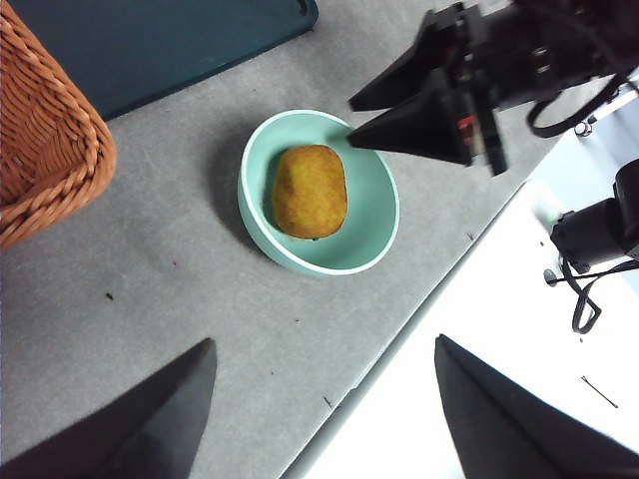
Is the pixel column number of the flat black tray near (151,41) higher than that of the image's centre column? no
If a marble started at the wicker basket near (40,131) and rolled straight toward the right edge of the photo, would it cross the photo's centre line? yes
